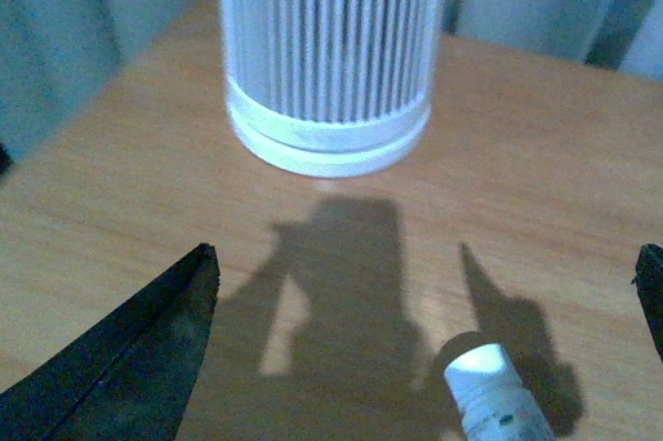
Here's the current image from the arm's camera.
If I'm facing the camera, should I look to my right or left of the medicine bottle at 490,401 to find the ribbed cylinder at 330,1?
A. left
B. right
B
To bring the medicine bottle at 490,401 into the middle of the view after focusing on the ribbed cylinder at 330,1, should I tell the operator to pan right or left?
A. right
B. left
A
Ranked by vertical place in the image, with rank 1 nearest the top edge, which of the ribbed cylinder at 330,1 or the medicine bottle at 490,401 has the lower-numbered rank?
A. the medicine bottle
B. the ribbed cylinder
B
